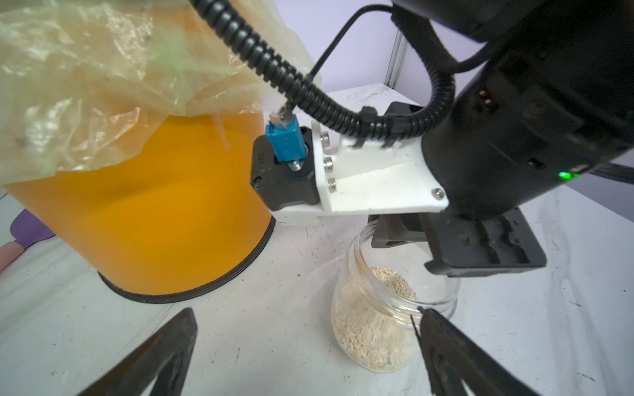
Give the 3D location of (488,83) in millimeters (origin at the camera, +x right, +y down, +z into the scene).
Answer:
(70, -41, 87)

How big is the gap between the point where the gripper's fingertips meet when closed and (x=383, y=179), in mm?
72

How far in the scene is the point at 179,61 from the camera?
0.106 meters

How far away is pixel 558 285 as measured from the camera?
28.5 centimetres

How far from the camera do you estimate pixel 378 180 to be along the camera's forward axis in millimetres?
117

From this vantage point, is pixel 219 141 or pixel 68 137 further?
pixel 219 141

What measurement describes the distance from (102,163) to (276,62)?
8.9 centimetres

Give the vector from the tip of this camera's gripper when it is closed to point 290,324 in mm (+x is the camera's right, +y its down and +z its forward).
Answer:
(-23, 77, 141)

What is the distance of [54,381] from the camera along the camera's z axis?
0.639ft

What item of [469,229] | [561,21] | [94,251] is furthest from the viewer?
[94,251]

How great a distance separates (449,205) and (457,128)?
37mm

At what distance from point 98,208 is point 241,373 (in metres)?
0.175

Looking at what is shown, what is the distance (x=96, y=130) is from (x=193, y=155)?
6.5 centimetres

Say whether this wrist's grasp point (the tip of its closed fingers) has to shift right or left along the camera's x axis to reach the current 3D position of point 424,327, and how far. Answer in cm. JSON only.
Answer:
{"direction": "right", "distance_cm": 4.8}

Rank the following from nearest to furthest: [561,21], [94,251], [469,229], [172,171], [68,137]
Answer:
[561,21] → [68,137] → [469,229] → [172,171] → [94,251]

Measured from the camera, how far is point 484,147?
0.305 feet

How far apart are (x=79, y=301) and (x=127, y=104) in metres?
0.265

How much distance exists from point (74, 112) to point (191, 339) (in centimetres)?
9.4

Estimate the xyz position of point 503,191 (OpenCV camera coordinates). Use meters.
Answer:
(0.085, -0.002, 0.099)

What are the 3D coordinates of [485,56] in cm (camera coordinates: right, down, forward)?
(6.6, -5.0, 8.5)

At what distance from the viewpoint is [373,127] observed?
0.305ft

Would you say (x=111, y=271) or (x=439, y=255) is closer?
(x=439, y=255)

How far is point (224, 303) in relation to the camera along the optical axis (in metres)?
0.246

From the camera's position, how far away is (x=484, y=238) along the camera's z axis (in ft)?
0.384

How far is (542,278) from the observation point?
29.0 centimetres

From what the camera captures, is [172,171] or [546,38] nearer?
[546,38]

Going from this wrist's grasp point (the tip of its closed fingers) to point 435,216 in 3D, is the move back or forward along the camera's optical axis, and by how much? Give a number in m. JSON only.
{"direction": "forward", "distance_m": 0.020}
